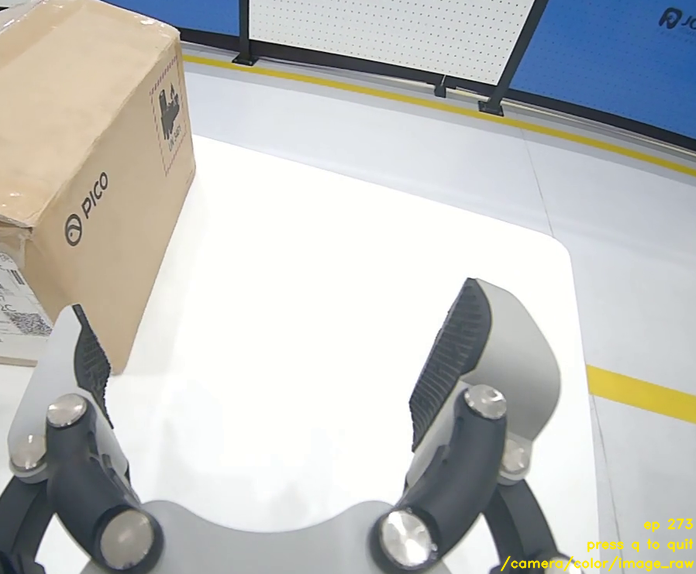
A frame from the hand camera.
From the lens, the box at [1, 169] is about 0.6 ft away.
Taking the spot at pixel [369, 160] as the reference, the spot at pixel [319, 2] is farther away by 0.9 ft.
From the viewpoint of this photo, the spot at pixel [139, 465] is 0.8 ft away.
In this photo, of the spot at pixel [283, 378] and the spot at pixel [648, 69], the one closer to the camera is the spot at pixel [283, 378].
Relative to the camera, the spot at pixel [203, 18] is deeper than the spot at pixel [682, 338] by 2.3 ft.
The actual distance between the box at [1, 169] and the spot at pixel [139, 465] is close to 0.7 ft.
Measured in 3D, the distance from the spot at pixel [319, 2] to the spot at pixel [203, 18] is 2.3 ft.
